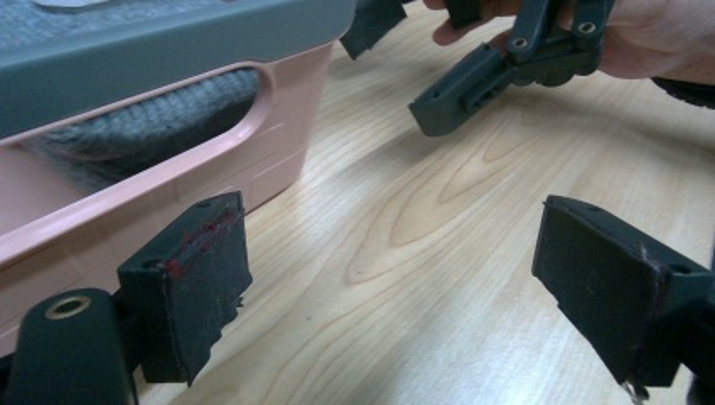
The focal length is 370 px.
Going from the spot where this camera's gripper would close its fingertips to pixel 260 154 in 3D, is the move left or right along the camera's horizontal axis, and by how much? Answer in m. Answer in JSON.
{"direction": "left", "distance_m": 0.044}

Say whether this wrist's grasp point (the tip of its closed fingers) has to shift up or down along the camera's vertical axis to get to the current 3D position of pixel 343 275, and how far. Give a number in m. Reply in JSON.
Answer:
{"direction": "down", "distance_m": 0.021}

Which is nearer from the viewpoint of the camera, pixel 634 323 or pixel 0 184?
pixel 634 323

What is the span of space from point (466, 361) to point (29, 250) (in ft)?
0.435

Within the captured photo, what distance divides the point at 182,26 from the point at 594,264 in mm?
98

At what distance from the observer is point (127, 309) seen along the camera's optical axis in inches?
2.48

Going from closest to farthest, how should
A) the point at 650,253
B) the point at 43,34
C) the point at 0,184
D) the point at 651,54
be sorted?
1. the point at 650,253
2. the point at 43,34
3. the point at 0,184
4. the point at 651,54

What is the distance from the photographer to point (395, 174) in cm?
18.8

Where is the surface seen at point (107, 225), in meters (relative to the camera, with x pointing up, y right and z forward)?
(-0.006, -0.065, 0.094)

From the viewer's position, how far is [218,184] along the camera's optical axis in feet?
0.399

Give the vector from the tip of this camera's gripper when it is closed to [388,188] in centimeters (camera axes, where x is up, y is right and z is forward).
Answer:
(1.5, 0.6, 6.8)

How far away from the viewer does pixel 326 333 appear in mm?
129

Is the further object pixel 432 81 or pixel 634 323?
pixel 432 81

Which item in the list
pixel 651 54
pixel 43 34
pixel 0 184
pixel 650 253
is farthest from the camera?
pixel 651 54

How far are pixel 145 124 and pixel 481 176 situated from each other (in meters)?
0.162

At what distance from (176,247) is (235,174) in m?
0.061

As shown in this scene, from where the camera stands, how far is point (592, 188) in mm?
218

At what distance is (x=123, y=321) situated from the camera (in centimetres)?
6.1

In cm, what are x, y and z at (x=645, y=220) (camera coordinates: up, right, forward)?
(-1.0, 16.5, 20.9)

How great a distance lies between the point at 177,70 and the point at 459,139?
0.570ft

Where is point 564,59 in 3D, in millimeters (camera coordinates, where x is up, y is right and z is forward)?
(55, 80, 140)

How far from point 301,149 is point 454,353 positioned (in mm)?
99

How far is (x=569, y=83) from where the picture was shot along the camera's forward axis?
0.303 meters

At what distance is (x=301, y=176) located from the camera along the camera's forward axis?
6.82 inches

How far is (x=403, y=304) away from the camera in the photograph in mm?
143

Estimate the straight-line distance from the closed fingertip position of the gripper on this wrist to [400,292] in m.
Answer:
0.044

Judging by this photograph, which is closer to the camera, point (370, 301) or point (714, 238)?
point (370, 301)
